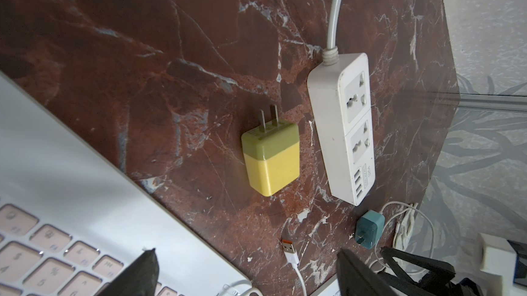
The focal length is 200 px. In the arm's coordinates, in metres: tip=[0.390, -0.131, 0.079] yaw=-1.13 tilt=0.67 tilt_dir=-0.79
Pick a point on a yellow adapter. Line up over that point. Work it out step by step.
Yellow adapter: pixel (272, 159)
Going straight down, the gripper lands at: (192, 200)
Gap right in the picture ≈ 0.050 m
Gap up in the picture ≈ 0.026 m
Picture right, in the arm's axes = (cos(yaw), sin(yaw)) = (cos(-1.13), sin(-1.13)) = (0.427, -0.904)
Picture up, in the arm's axes = (-sin(yaw), cos(yaw)) = (0.904, 0.427)
Move = gap right × picture right + gap up × picture up = 0.050 × (0.427, -0.904) + 0.026 × (0.904, 0.427) = (0.045, -0.034) m
Goal = tip + move = (0.390, -0.131) + (0.045, -0.034) = (0.435, -0.165) m
Length of the move = √(0.045² + (-0.034)²) = 0.056 m
Lined up already (within 0.02 m)? 0.056 ≥ 0.02, so no
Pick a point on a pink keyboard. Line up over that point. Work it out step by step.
Pink keyboard: pixel (20, 246)
Going straight down, the gripper lands at: (192, 200)
Gap right in the picture ≈ -0.084 m
Gap up in the picture ≈ 0.007 m, ignoring height (the point only appears below the landing spot because of the viewpoint)
Picture right, in the arm's axes = (cos(yaw), sin(yaw)) = (cos(-1.13), sin(-1.13)) = (0.427, -0.904)
Picture up, in the arm's axes = (-sin(yaw), cos(yaw)) = (0.904, 0.427)
Move = gap right × picture right + gap up × picture up = -0.084 × (0.427, -0.904) + 0.007 × (0.904, 0.427) = (-0.030, 0.079) m
Goal = tip + move = (0.390, -0.131) + (-0.030, 0.079) = (0.360, -0.052) m
Length of the move = √((-0.030)² + 0.079²) = 0.085 m
Lined up already (within 0.02 m)? 0.085 ≥ 0.02, so no
